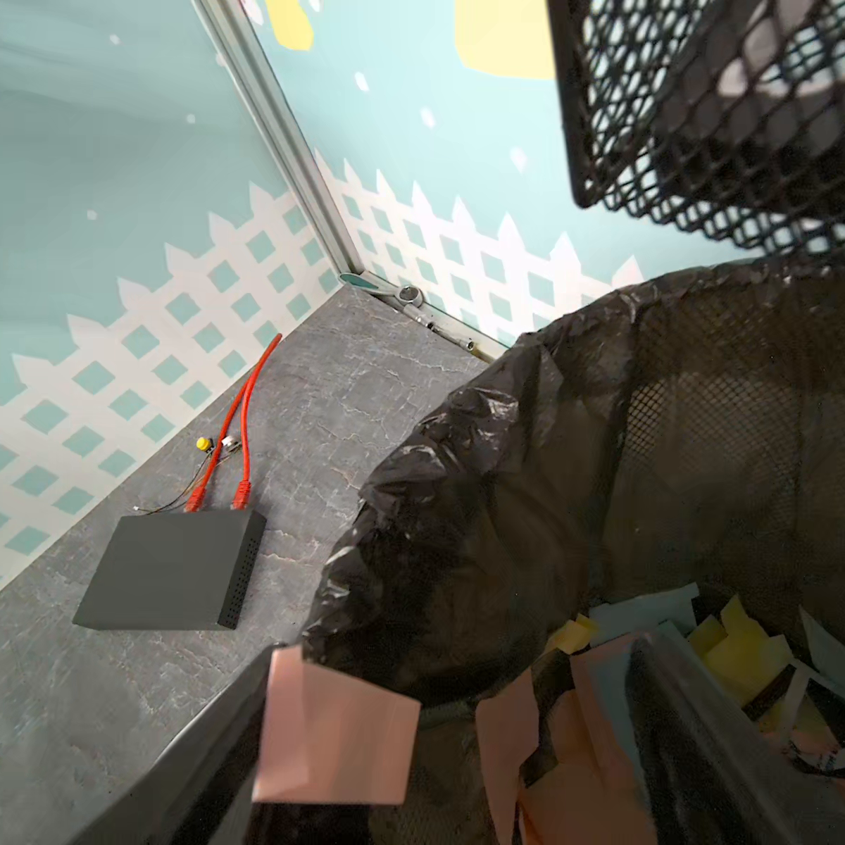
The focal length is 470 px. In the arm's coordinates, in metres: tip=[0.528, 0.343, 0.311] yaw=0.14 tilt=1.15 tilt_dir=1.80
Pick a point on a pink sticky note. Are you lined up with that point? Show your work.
Pink sticky note: at (506, 714)
Spot straight below the gripper: (547, 770)
Gap right in the image ≈ -0.013 m
Gap up in the image ≈ 0.016 m
Image right, in the arm's axes = (cos(yaw), sin(yaw)) = (cos(0.14), sin(0.14)) = (0.990, 0.140)
Image up, in the arm's axes = (-sin(yaw), cos(yaw)) = (-0.140, 0.990)
Move = gap right · image right + gap up · image up = -0.013 · (0.990, 0.140) + 0.016 · (-0.140, 0.990) = (-0.015, 0.014) m
Goal = tip + move = (0.528, 0.343) + (-0.015, 0.014) = (0.513, 0.357) m
Distance to move = √((-0.015)² + 0.014²) = 0.021 m
Lined up (within 0.02 m)? 0.021 ≥ 0.02, so no
